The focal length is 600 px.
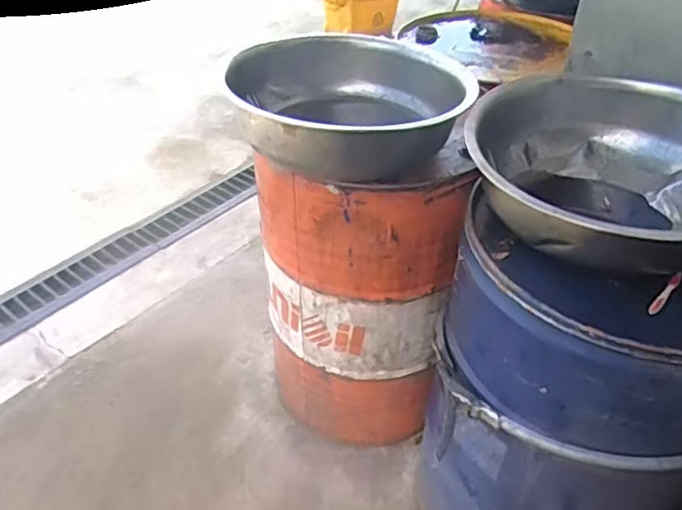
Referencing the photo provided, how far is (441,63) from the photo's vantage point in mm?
1223

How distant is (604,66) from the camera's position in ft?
3.98

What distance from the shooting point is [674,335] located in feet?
2.90

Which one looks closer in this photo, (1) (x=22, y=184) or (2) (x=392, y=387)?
(2) (x=392, y=387)

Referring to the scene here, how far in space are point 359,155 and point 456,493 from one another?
76.4 centimetres

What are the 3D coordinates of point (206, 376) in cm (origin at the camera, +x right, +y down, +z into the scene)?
(-41.4, 37.4, 183.5)

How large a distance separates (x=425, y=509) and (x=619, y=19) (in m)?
1.21

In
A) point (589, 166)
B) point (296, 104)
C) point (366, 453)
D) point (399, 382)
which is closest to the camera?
point (589, 166)

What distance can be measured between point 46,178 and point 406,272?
6.688ft

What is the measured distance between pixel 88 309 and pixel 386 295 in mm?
1204

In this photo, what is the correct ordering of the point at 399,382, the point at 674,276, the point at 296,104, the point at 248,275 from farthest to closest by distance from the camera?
the point at 248,275, the point at 399,382, the point at 296,104, the point at 674,276

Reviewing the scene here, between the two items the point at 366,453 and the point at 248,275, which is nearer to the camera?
the point at 366,453

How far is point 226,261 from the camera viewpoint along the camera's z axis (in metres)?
2.19

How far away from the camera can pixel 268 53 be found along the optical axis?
1.26 m

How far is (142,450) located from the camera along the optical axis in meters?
1.66

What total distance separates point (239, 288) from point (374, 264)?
0.95 m

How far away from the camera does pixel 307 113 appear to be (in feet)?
4.54

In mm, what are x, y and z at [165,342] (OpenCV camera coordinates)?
(-559, 280, 1904)

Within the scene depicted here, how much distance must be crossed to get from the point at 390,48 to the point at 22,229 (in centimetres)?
179.3

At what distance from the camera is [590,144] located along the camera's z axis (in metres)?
1.19

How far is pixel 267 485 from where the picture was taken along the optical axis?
1.57 m

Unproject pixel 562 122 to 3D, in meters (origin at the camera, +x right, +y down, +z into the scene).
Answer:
(0.444, -0.265, 1.197)

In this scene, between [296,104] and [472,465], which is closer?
[472,465]
